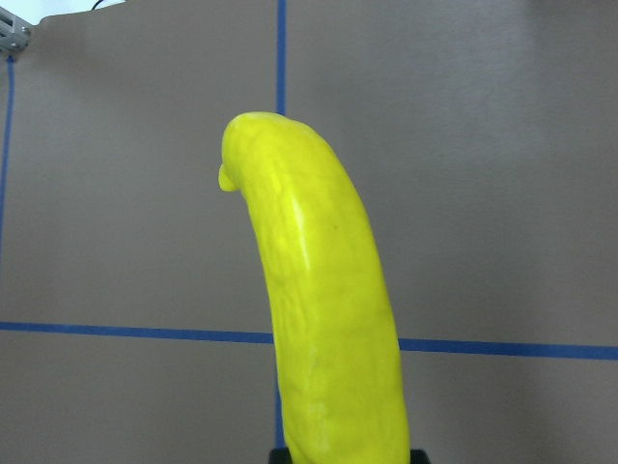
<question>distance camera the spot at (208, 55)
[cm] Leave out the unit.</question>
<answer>49.8</answer>
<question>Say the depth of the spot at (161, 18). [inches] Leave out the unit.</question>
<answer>20.8</answer>
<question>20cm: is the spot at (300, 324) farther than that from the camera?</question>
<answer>No.</answer>
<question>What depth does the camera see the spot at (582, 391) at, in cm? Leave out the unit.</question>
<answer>33.7</answer>
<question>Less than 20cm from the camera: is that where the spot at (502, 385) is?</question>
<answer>No.</answer>
